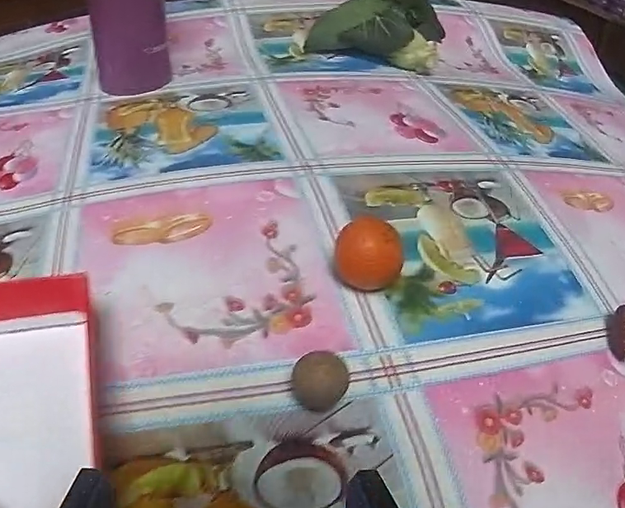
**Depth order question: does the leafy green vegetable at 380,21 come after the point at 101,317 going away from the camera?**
Yes.

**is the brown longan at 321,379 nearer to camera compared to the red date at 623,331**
Yes.

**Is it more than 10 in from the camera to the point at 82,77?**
Yes.

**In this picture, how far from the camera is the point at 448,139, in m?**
Depth: 0.368 m.

